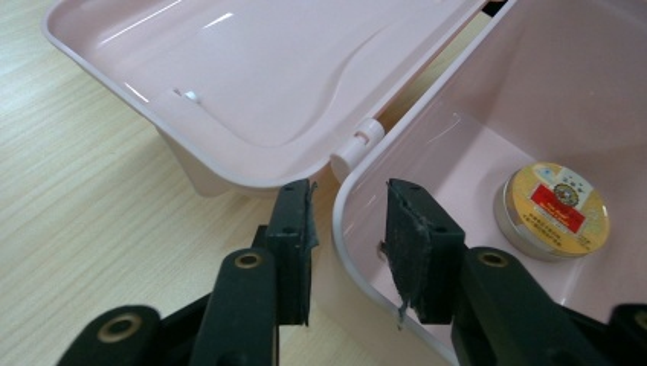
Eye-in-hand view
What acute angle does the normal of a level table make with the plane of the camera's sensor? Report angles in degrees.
64°.

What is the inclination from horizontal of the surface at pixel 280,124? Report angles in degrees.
8°.

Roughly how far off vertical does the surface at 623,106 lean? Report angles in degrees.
1°.

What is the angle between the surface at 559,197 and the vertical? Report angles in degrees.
87°.

